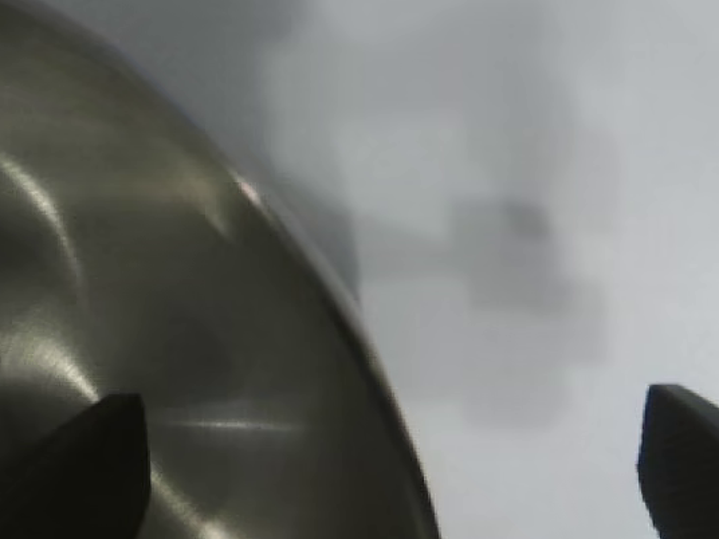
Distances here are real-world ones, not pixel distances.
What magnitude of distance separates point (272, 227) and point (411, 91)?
0.055m

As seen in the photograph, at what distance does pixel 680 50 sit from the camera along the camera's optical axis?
183 mm

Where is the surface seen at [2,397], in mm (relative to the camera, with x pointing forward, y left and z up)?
(214, 108, -39)

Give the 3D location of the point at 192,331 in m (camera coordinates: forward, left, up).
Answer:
(0.208, 0.050, -0.019)

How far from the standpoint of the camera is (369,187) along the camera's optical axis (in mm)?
197

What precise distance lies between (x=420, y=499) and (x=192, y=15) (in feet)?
0.510

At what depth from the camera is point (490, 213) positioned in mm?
192

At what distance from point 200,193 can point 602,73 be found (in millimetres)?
118

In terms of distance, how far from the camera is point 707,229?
182 mm

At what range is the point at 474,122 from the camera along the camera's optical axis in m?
0.190

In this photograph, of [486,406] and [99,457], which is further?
[486,406]

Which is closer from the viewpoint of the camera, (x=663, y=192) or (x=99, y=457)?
(x=99, y=457)

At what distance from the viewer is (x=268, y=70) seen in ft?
0.652

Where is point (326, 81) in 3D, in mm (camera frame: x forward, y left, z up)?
(196, 9, 54)

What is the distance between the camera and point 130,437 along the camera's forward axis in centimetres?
11.5

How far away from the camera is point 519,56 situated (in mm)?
187

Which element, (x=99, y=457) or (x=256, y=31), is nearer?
(x=99, y=457)

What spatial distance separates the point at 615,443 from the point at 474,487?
41mm

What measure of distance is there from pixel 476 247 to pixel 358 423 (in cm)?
6.2

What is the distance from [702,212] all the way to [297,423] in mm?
128

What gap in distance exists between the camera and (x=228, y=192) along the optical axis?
7.97 inches
